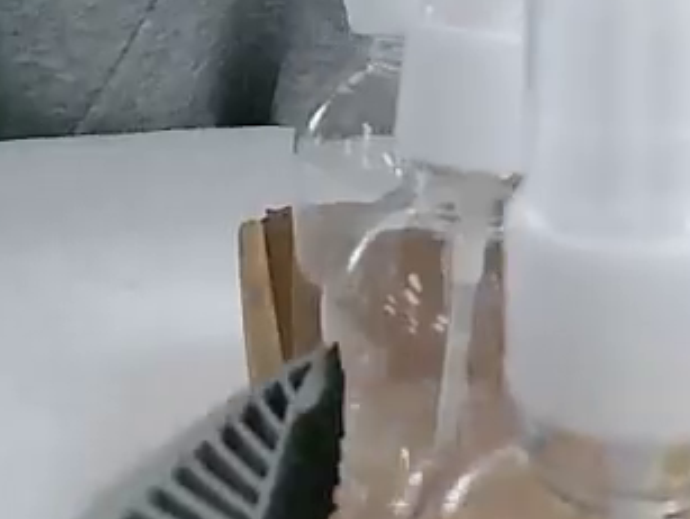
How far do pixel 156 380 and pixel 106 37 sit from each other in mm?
148

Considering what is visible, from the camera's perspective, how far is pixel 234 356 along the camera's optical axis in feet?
0.911

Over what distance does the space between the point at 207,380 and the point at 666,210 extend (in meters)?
0.194

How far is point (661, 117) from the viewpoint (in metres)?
0.087

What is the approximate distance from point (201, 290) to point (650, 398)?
8.51 inches

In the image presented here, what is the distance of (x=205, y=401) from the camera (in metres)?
0.264

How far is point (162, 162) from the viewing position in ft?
1.181

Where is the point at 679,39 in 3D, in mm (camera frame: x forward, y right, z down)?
(84, 29, -19)

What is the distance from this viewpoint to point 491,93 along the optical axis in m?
0.131

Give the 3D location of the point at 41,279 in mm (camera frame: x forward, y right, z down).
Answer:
(306, -88, 5)

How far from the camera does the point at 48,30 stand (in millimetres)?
360

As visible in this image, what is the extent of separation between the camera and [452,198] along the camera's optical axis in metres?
0.145

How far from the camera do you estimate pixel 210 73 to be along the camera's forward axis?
1.236 ft

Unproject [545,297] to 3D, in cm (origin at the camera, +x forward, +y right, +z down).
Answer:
(9.8, 1.9, 0.4)

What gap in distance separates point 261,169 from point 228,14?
2.29 inches

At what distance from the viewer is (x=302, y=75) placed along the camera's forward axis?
1.219ft
